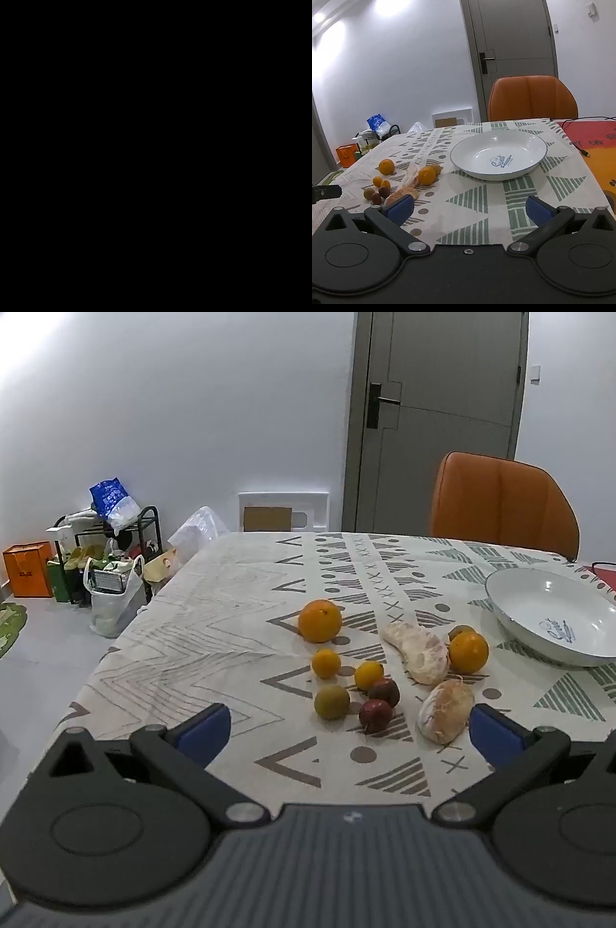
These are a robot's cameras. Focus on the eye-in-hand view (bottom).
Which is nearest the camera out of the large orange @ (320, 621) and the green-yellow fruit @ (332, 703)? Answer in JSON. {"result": "green-yellow fruit"}
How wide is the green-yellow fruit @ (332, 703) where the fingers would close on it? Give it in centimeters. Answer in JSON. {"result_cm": 2.8}
